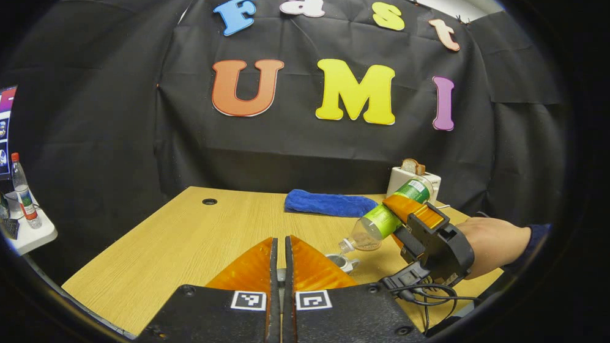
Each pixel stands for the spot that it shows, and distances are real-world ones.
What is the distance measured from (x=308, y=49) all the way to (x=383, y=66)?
35.0cm

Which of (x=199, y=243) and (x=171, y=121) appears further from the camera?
(x=171, y=121)

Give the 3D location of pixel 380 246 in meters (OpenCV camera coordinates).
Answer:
(0.196, 0.217, 0.440)

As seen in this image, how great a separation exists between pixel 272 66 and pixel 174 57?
50.5 cm

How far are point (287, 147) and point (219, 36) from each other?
717 millimetres

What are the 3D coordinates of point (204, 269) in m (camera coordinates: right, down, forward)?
(-0.180, 0.214, 0.289)

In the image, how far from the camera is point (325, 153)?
2.514 feet

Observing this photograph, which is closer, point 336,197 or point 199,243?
point 199,243

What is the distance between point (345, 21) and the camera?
2.210 feet

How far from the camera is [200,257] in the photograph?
32.2 centimetres

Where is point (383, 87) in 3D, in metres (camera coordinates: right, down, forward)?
(0.353, -0.403, 0.729)

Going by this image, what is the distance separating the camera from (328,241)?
46.6 cm

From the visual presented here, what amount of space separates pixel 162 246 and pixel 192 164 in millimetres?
520

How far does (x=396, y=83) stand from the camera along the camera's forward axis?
28.61 inches

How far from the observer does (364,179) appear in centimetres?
80.6

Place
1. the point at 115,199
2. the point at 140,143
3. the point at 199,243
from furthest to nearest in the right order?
the point at 140,143 > the point at 115,199 > the point at 199,243

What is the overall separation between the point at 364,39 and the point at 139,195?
131.2cm

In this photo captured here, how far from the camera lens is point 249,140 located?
74.6cm

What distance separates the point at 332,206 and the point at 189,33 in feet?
3.724

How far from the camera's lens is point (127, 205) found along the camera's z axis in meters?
0.556

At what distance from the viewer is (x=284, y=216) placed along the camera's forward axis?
0.590 metres

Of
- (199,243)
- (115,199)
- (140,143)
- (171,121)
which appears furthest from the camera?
(171,121)

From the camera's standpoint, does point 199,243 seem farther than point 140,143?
No
